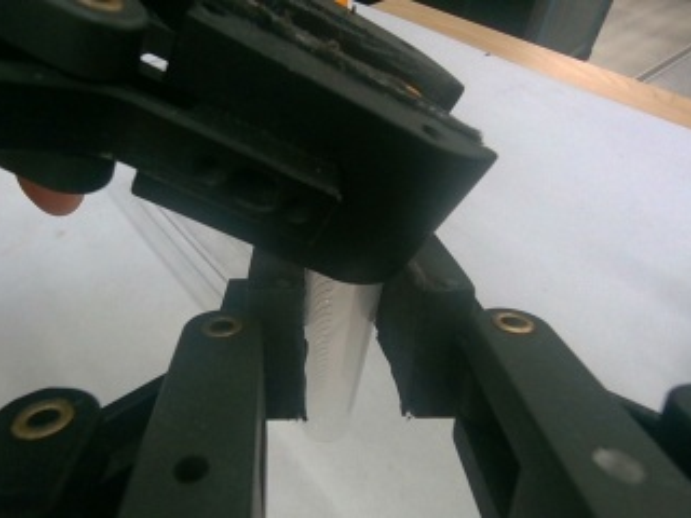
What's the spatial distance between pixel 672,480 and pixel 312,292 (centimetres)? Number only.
6.7
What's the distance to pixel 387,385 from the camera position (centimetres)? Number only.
20.4
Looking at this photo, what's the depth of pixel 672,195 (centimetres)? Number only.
30.7
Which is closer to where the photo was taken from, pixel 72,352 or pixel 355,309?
pixel 355,309
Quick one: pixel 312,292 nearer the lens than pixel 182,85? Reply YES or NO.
NO
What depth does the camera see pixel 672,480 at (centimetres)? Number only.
5.6
